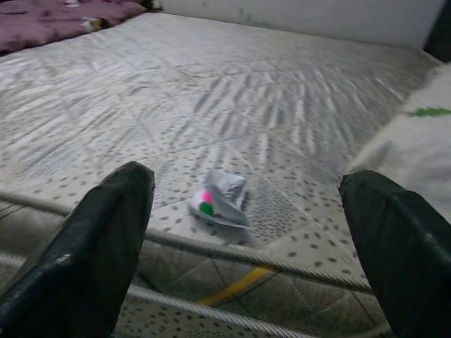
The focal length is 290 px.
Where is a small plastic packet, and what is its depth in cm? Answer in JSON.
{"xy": [216, 202], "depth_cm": 31.2}
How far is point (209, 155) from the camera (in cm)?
42.8
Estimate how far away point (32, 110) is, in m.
0.50
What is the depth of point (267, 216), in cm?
33.3
